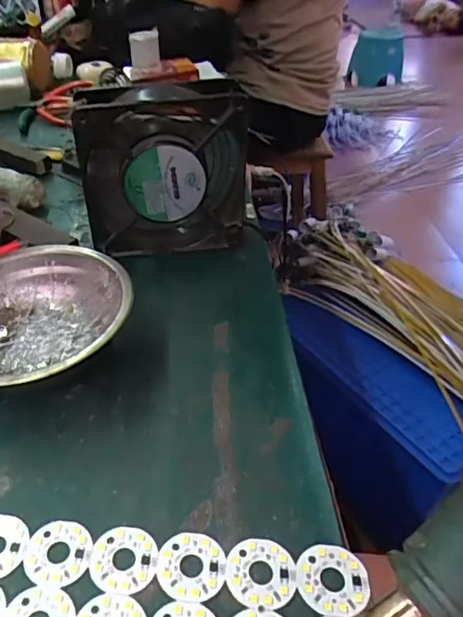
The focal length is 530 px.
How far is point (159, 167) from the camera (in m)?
0.381
